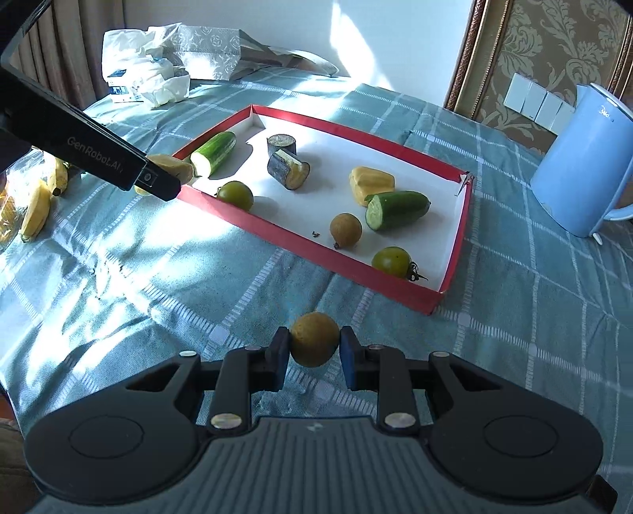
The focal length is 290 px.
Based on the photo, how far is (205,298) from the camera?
9.16 inches

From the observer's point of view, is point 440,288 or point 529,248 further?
point 529,248

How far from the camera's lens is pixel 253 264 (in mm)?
258

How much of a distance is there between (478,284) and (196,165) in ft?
1.095

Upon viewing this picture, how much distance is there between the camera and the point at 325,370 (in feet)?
0.680

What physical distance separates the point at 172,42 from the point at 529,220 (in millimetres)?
771

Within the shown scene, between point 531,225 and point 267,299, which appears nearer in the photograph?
point 267,299

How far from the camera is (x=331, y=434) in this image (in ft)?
0.173

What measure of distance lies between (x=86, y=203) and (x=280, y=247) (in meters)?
0.268

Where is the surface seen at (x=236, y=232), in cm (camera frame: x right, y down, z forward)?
(-7.5, -3.0, 27.8)

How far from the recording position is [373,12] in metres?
0.530

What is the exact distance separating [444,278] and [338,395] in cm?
13.1

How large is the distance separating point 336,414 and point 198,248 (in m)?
0.188

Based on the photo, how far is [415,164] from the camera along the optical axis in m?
0.336

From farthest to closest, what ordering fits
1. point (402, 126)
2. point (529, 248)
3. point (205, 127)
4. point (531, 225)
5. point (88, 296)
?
point (402, 126) → point (205, 127) → point (531, 225) → point (529, 248) → point (88, 296)

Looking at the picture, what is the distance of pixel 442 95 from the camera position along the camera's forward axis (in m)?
0.614

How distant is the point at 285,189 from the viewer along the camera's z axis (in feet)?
1.028

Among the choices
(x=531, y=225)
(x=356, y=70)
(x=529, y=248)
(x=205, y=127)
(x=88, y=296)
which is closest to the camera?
(x=88, y=296)

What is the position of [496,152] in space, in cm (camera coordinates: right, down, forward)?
(33.3, -20.2, 43.9)

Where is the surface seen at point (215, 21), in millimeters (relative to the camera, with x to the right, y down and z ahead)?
(-318, -780, 676)

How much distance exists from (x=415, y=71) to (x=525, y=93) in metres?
0.289

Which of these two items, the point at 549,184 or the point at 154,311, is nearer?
the point at 154,311

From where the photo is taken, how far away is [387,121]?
44.7cm
